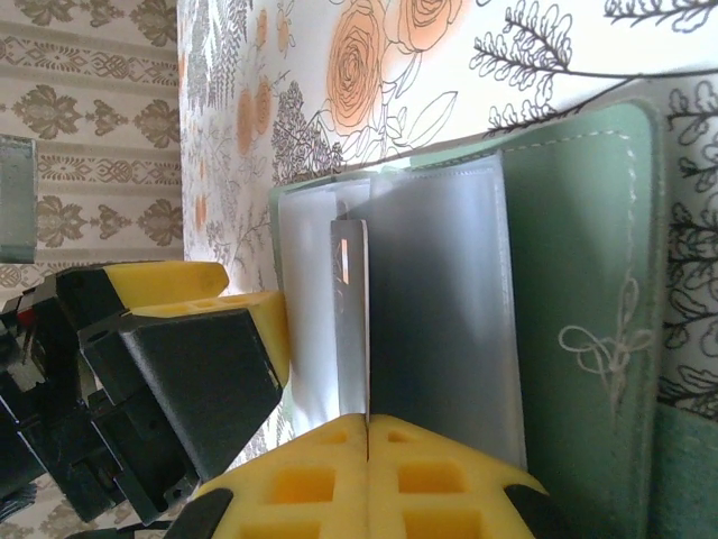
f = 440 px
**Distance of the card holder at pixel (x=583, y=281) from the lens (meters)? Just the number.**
0.069

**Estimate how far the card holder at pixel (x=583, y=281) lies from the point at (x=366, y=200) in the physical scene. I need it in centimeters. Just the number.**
6.5

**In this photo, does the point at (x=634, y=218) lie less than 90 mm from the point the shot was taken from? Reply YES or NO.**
YES

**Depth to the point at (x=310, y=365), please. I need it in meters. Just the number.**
0.158

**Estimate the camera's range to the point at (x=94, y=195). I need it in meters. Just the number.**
0.599

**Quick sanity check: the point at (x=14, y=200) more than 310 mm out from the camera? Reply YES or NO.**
NO

